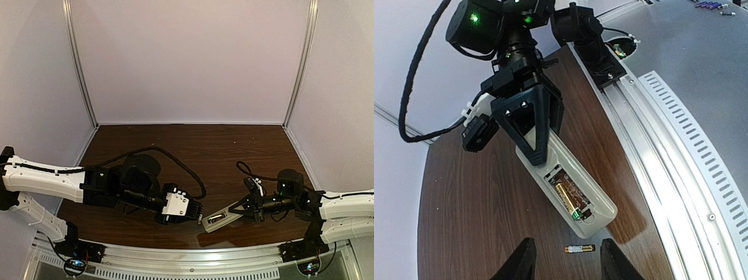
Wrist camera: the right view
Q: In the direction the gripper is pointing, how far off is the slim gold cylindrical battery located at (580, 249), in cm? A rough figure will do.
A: ~11 cm.
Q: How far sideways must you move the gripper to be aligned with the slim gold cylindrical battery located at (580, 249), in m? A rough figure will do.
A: Right by 0.02 m.
